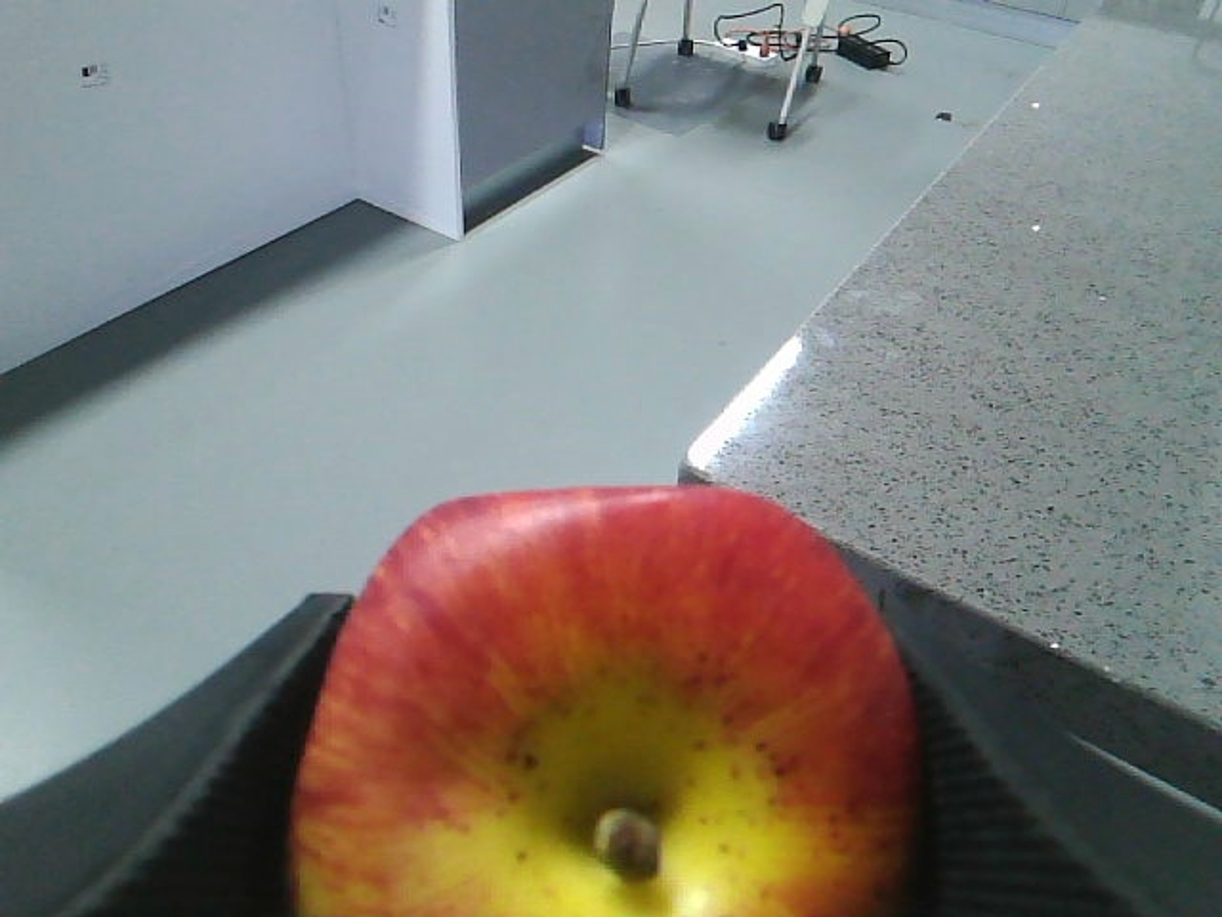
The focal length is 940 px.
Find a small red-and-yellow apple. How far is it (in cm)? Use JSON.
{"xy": [611, 631], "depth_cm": 6.1}
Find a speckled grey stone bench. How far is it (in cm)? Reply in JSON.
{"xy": [1032, 342], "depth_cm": 51.4}
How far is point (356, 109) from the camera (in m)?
2.16
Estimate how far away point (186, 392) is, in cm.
171.7
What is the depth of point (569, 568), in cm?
6.6
